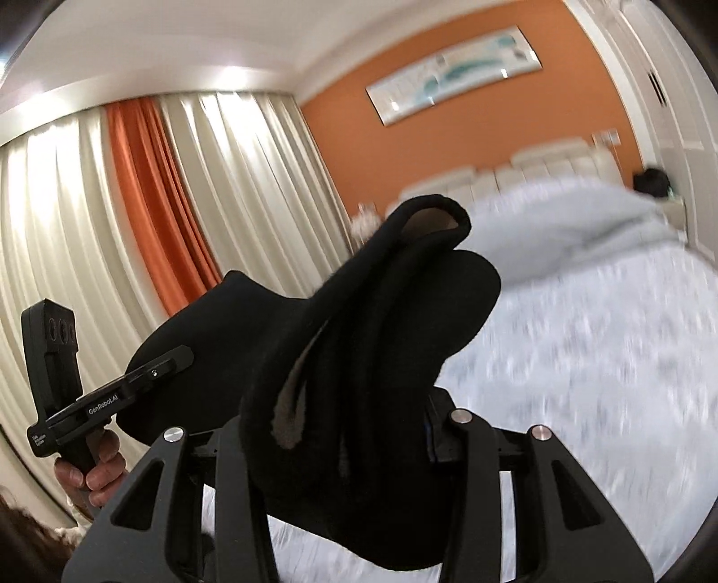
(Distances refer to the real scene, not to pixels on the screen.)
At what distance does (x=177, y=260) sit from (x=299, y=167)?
1.386 metres

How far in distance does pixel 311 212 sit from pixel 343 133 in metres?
0.829

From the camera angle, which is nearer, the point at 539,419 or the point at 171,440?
the point at 171,440

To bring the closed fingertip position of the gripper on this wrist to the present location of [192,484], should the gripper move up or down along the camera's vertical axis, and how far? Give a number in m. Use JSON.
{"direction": "down", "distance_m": 0.021}

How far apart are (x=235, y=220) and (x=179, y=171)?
52.6 cm

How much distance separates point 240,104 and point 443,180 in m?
1.767

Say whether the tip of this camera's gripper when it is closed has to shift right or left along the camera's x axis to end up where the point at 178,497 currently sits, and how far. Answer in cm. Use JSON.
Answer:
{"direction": "left", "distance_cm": 4.7}

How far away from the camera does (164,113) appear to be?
1222 mm

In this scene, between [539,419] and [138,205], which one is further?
[138,205]

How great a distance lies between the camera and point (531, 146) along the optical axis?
146.0cm

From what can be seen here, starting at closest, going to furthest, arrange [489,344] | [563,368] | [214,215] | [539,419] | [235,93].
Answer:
1. [539,419]
2. [563,368]
3. [489,344]
4. [214,215]
5. [235,93]

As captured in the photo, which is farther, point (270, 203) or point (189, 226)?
point (270, 203)

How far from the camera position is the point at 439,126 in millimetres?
1772

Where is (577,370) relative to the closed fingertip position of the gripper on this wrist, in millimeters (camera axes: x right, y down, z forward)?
(490, 137, 323)

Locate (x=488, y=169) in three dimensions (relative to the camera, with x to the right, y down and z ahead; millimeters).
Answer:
(956, -896, 1717)

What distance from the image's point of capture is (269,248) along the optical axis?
1867 mm

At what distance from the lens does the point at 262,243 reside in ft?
6.004

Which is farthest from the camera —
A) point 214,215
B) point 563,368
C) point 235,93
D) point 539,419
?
point 235,93

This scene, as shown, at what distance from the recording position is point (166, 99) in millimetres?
1222

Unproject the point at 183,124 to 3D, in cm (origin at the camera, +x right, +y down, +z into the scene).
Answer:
(-119.4, -115.4, 135.6)

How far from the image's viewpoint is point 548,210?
0.903 m

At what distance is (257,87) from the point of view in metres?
1.832

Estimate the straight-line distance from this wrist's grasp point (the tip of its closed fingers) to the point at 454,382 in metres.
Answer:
0.594

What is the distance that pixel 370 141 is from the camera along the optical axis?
2.142 m

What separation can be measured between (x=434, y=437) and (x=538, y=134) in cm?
215.2

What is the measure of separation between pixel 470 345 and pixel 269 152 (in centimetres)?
207.6

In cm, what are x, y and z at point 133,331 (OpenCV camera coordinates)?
(-117.4, 20.4, 108.6)
